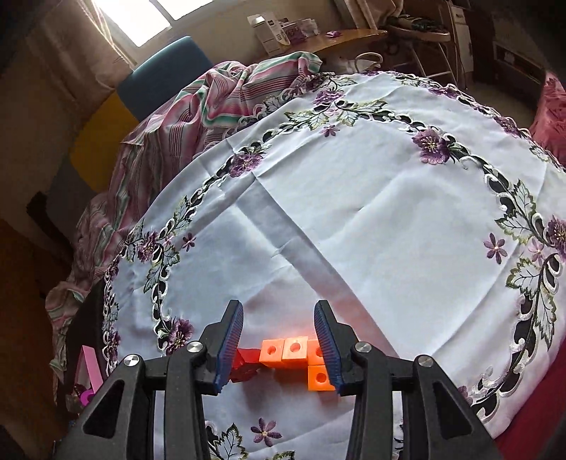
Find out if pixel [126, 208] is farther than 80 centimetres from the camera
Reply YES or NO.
NO
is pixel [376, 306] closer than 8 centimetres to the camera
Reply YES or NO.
NO
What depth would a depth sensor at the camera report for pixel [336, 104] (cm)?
31.6 centimetres
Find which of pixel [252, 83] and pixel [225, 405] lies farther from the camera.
pixel [252, 83]
